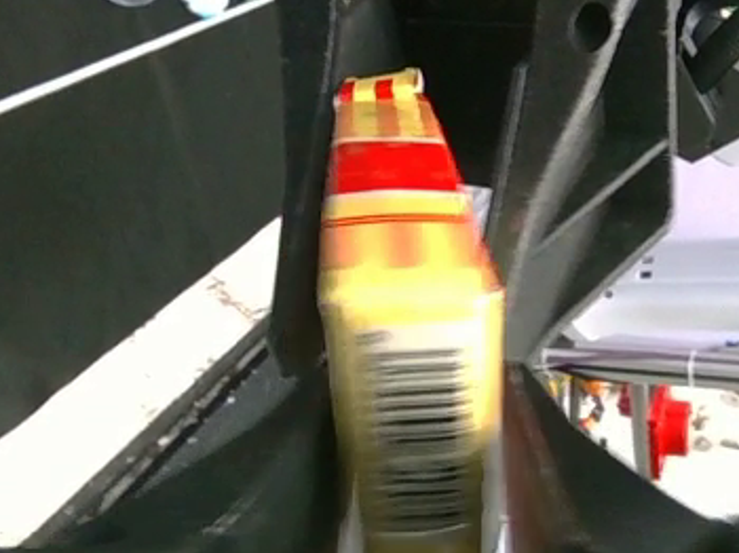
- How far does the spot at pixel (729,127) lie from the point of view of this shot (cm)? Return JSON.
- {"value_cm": 28.6}
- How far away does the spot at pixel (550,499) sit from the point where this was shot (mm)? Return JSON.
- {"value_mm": 84}
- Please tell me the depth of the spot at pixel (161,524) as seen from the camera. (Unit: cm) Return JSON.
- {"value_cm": 7.9}
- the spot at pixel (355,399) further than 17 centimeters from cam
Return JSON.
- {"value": false}
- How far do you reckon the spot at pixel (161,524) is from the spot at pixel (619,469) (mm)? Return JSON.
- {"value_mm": 49}
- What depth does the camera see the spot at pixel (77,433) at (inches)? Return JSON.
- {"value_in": 15.6}
